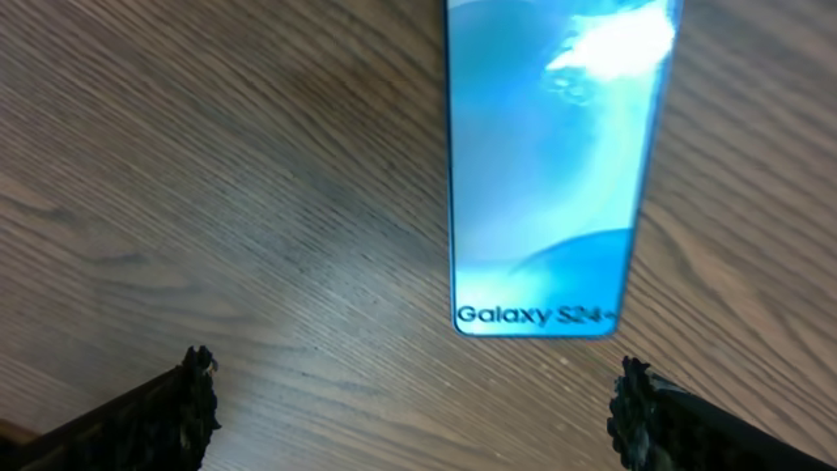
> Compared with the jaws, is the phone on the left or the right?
Right.
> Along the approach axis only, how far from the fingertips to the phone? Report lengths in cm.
Roughly 8.9 cm.
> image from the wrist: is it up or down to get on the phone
Up.
